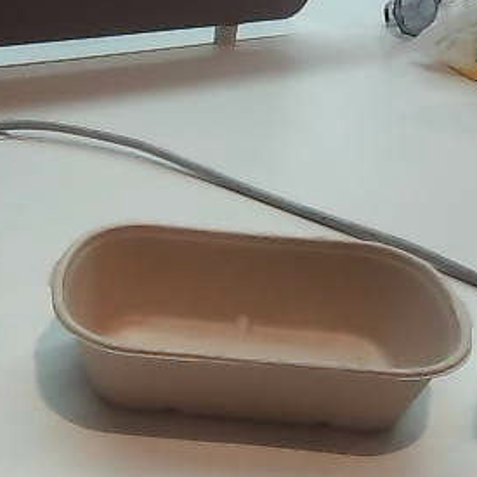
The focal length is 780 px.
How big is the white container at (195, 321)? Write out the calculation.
Physical span ≈ 18.0 cm
Edge pixels: (55, 306), (469, 346)
Apparent span = √((469 − 55)² + (346 − 306)²) = 416 px
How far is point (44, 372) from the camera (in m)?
0.381
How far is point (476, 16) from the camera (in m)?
0.753
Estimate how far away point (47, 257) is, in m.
0.465
